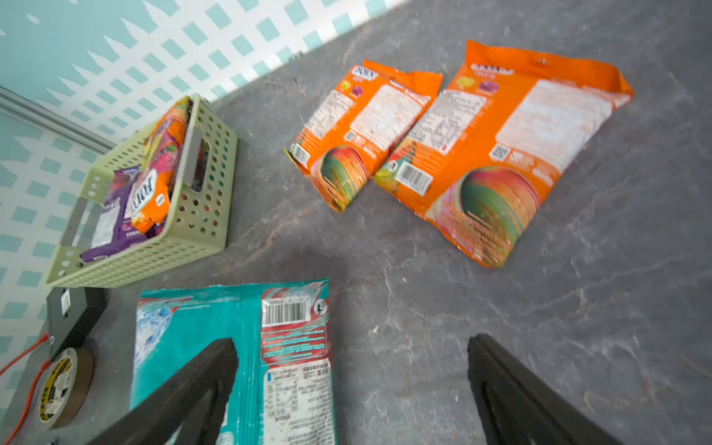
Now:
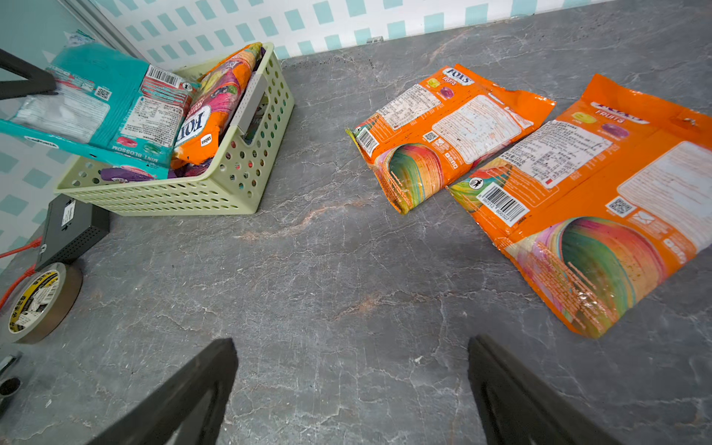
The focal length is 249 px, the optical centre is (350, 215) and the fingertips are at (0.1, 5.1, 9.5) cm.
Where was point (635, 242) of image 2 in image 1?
[512, 179]
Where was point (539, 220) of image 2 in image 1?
[441, 184]
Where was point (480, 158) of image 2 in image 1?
[393, 142]
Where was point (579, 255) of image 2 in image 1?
[474, 203]
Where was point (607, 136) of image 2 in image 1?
[482, 94]
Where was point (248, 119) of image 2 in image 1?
[191, 170]
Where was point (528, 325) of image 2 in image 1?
[453, 273]
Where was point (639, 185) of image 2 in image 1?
[511, 129]
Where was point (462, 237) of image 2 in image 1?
[393, 215]
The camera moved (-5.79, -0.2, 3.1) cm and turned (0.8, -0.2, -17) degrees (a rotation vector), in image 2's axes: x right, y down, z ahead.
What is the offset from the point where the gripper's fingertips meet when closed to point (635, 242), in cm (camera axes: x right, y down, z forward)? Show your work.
Same point in image 1: (512, 179)
Lens distortion: small
Corrected for the turn = (512, 179) rotated by (-0.8, 0.2, 17) degrees = (516, 232)
Shift in x = 516 - 635 = -119 px
Pixels from centre = 516 - 350 = 166 px
Depth = (focal length * move right - pixels from centre * move ahead) / shift = (249 * (-5.79) - 166 * 3.1) / (-119) = (-1441.71 - 514.6) / (-119) = -1956.31 / (-119) = 16.4 cm
Right of the camera = (x - centre x) * depth / focal length = (635 - 350) * 16.4 / 249 = 18.8 cm
Down from the camera = (y - centre y) * depth / focal length = (242 - 215) * 16.4 / 249 = 1.8 cm
Offset = (right, down, depth) - fingertips = (18.8, 1.8, 16.4) - (0.1, 5.1, 9.5) = (18.7, -3.3, 6.9) cm
Between the fingers? no
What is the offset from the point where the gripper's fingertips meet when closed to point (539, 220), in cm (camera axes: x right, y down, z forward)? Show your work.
Same point in image 1: (441, 184)
Lens distortion: small
Corrected for the turn = (441, 184) rotated by (-0.8, 0.2, 17) degrees = (446, 216)
Shift in x = 446 - 539 = -93 px
Pixels from centre = 446 - 350 = 96 px
Depth = (focal length * move right - pixels from centre * move ahead) / shift = (249 * (-5.79) - 96 * 3.1) / (-93) = (-1441.71 - 297.6) / (-93) = -1739.31 / (-93) = 18.7 cm
Right of the camera = (x - centre x) * depth / focal length = (539 - 350) * 18.7 / 249 = 14.2 cm
Down from the camera = (y - centre y) * depth / focal length = (220 - 215) * 18.7 / 249 = 0.4 cm
Offset = (right, down, depth) - fingertips = (14.2, 0.4, 18.7) - (0.1, 5.1, 9.5) = (14.1, -4.7, 9.2) cm
Between the fingers? no
